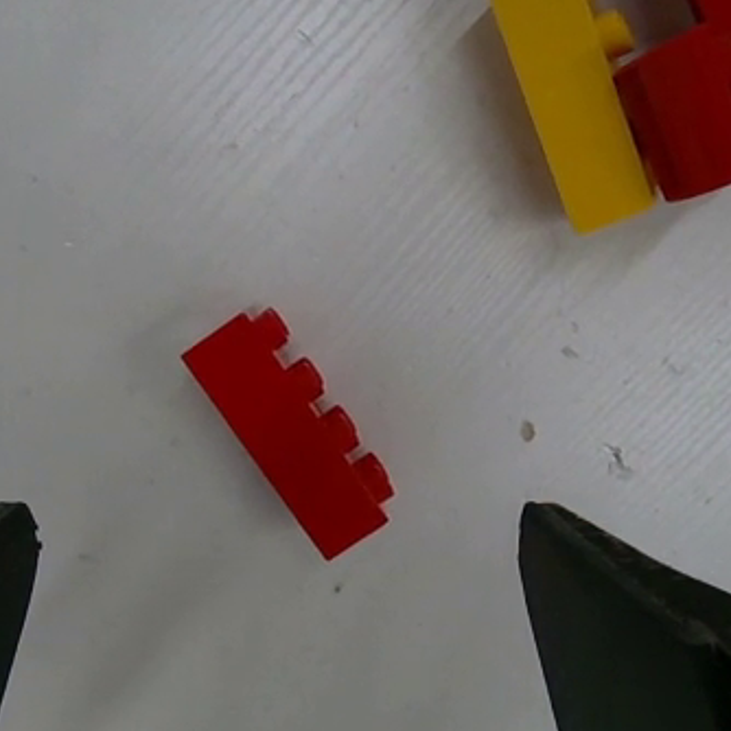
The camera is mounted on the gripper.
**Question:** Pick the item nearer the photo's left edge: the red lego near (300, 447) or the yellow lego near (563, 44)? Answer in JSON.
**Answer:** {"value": "the red lego"}

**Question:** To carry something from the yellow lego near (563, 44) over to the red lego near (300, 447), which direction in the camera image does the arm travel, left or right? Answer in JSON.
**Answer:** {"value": "left"}

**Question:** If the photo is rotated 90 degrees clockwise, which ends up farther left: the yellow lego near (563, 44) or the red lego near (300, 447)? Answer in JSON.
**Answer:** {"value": "the red lego"}

